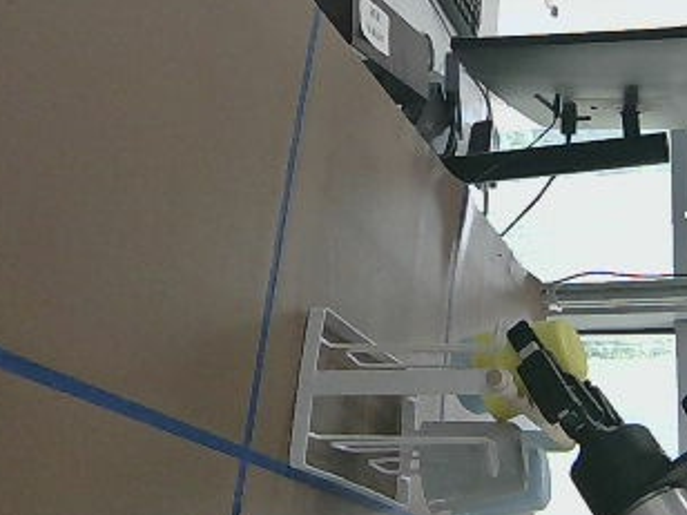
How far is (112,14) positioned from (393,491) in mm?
568

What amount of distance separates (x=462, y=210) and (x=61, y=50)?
0.718 metres

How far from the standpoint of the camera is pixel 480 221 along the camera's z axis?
1322 mm

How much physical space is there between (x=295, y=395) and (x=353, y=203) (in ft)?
0.674

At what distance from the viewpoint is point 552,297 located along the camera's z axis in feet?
5.116

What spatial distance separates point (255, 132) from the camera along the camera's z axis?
0.816 meters

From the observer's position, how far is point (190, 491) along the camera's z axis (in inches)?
28.31

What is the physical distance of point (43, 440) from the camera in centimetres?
59.4

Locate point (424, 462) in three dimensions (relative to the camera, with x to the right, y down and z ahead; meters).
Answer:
(0.069, 0.172, 0.889)

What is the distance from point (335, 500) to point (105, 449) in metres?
0.321

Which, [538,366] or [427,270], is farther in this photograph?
[427,270]

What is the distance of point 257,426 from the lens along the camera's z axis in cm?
80.0

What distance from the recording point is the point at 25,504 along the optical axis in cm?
58.1

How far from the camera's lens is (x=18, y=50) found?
0.582m

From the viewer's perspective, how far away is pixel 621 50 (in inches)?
43.18

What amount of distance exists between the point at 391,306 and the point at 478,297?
280 mm

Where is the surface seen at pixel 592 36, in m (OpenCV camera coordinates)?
(0.266, -0.236, 1.080)

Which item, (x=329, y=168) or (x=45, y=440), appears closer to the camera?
(x=45, y=440)

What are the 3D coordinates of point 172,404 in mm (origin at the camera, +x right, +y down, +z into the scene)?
(-111, 96, 704)

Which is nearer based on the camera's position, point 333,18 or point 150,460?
point 150,460

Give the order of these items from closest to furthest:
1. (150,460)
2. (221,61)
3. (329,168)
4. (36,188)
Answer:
(36,188) < (150,460) < (221,61) < (329,168)

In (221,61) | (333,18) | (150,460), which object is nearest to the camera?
(150,460)
